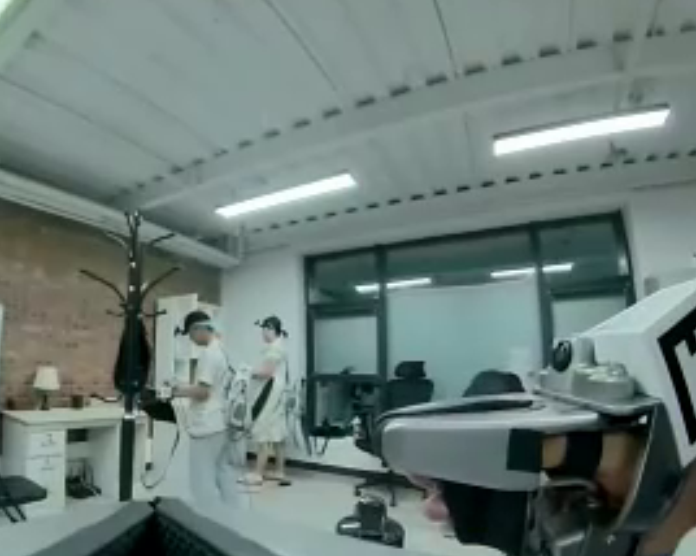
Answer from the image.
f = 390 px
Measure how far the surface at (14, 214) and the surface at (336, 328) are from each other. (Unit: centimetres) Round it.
Around 381 cm
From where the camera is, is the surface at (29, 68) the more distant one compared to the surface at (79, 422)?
No
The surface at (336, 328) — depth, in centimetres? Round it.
Around 498 cm
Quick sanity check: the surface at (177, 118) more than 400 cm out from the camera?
No
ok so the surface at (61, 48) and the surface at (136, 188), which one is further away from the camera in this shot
The surface at (136, 188)
